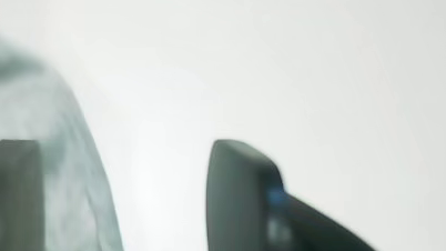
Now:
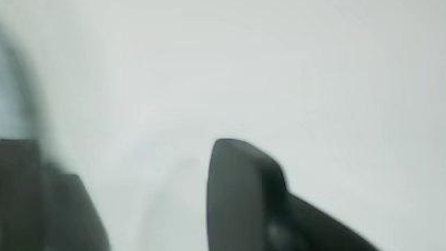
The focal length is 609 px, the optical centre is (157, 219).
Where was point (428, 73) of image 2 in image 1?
out of view
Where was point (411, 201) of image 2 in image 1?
out of view
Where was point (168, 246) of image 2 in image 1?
out of view
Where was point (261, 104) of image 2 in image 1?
out of view
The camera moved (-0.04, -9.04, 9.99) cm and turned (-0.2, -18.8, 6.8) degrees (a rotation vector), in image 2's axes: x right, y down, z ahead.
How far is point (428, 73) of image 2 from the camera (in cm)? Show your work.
In image 1: out of view, so can't triangulate
Depth by eye ≈ 10.4 cm
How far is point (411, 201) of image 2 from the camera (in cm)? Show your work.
In image 1: out of view, so can't triangulate
Depth by eye ≈ 10.2 cm
